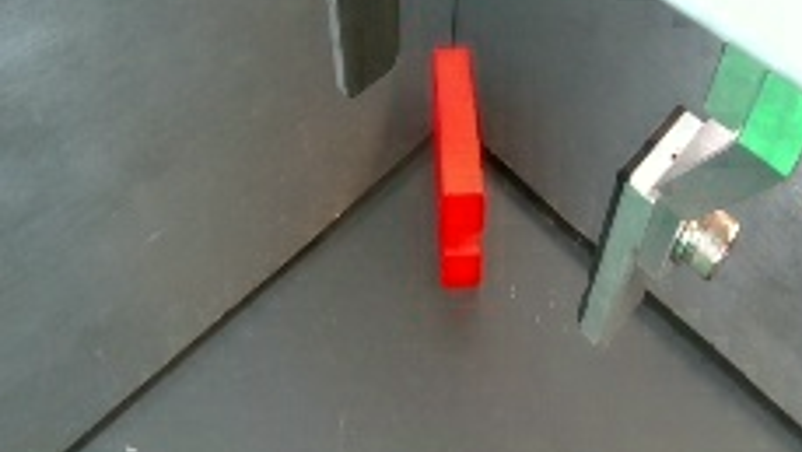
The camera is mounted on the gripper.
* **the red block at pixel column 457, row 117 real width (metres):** 0.025
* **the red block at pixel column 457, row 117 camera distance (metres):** 0.327
